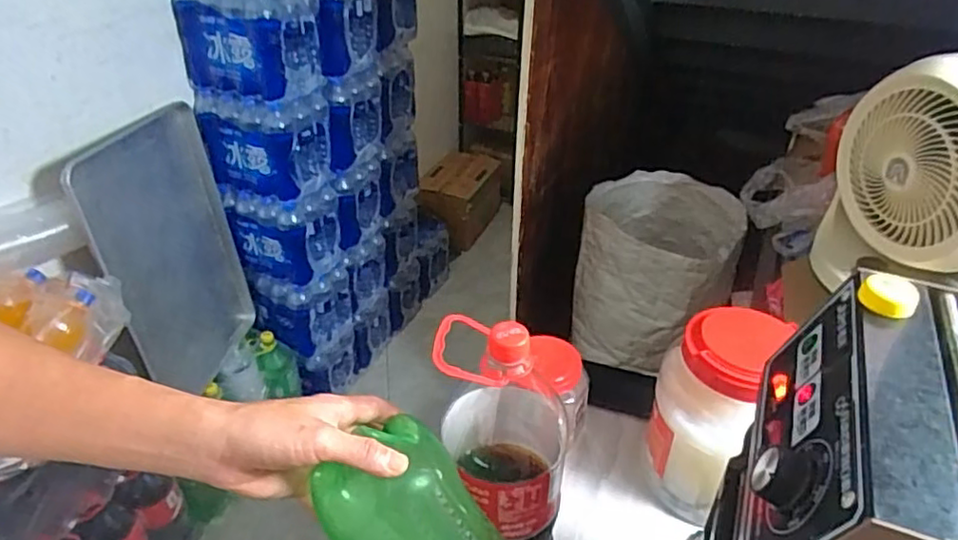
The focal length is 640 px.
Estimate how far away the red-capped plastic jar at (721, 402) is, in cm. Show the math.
Opposite edges: (753, 308), (663, 505)
Actual span ≈ 23.7 cm
Apparent span = sqrt((753 - 663)^2 + (505 - 308)^2) = 217 px
Depth = focal length * actual span / apparent span = 640 * 23.7 / 217 = 69.9 cm
